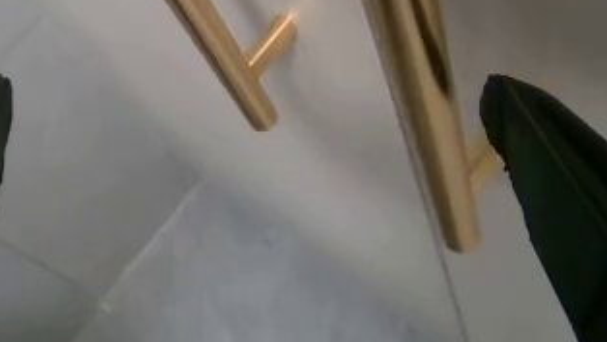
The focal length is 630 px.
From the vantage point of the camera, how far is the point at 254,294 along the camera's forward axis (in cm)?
80.1

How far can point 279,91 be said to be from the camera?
298 millimetres

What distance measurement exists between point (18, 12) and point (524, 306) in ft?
1.550

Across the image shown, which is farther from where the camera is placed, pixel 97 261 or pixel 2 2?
pixel 97 261

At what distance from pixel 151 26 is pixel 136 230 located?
20.67 inches

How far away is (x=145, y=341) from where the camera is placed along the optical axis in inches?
32.12

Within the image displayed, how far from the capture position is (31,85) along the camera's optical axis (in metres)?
0.595

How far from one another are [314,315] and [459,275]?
425 millimetres

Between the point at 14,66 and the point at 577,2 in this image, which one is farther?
the point at 14,66

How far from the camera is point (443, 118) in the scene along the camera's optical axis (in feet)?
0.457

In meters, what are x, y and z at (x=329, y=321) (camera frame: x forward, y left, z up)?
(0.763, -0.026, -0.173)

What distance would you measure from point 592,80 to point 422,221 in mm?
176

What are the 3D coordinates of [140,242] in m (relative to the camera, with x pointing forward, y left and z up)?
(0.853, 0.225, -0.098)

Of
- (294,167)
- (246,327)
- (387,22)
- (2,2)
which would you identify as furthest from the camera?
(246,327)

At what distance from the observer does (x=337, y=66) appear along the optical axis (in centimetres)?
22.8

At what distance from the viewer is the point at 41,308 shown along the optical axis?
77.6 centimetres

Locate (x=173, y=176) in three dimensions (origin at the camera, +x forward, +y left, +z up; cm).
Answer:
(83.4, 17.7, -0.8)

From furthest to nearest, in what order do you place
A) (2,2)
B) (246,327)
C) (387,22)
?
(246,327)
(2,2)
(387,22)

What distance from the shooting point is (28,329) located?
2.539ft

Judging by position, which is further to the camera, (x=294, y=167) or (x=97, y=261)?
(x=97, y=261)

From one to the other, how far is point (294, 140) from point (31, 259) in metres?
0.502

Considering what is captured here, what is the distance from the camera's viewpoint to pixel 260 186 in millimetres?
535

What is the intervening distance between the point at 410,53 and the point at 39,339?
2.662 ft
